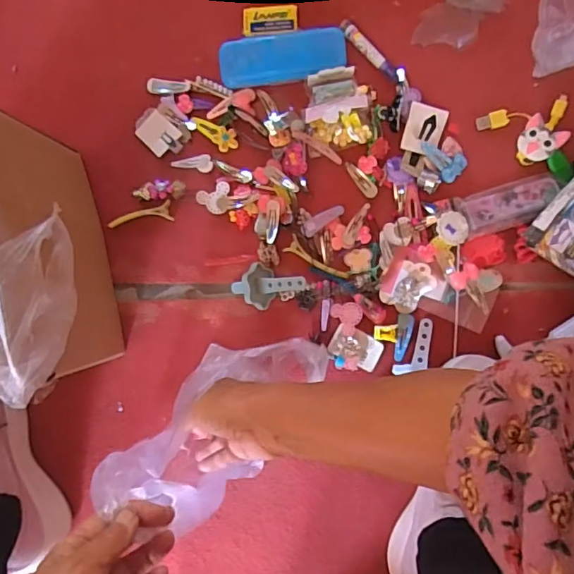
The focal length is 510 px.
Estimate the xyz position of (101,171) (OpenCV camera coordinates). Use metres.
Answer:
(-0.208, -0.129, 0.570)

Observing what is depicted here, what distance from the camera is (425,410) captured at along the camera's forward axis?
0.898 feet

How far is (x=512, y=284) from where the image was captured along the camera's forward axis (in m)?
0.526

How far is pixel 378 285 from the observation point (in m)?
0.529

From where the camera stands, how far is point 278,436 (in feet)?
1.155

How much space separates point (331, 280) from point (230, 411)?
8.35 inches

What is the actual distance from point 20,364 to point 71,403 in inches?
9.45

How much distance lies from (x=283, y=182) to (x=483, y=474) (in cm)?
40.1

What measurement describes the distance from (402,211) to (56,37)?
1.505 feet

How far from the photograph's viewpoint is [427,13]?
54.8 cm

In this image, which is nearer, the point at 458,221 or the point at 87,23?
the point at 458,221

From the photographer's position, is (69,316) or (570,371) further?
(69,316)

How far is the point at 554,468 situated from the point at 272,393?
19.9cm

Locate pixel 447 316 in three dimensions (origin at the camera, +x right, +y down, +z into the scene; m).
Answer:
(0.166, 0.031, 0.527)

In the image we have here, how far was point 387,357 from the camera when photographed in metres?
0.535

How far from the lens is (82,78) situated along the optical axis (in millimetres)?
586

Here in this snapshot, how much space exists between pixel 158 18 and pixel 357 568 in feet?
2.120

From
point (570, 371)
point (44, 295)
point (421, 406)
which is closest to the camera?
point (570, 371)

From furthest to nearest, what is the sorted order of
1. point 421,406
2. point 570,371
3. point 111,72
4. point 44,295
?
point 111,72 → point 44,295 → point 421,406 → point 570,371

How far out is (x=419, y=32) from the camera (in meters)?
0.547

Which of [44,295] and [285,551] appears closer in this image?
[44,295]

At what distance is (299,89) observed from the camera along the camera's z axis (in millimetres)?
548

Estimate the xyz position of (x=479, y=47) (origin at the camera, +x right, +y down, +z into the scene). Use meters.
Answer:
(0.203, -0.252, 0.535)
